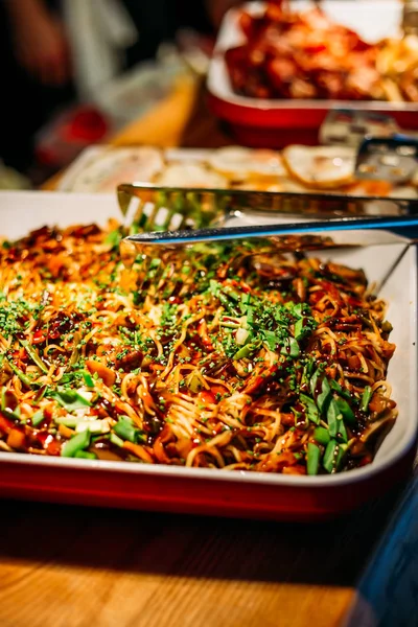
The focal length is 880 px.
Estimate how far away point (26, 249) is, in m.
0.707
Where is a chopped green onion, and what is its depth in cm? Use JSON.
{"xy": [70, 399], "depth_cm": 56.5}
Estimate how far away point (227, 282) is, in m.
0.650
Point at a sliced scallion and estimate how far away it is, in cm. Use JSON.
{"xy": [333, 418], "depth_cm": 55.5}
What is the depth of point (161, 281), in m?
0.661
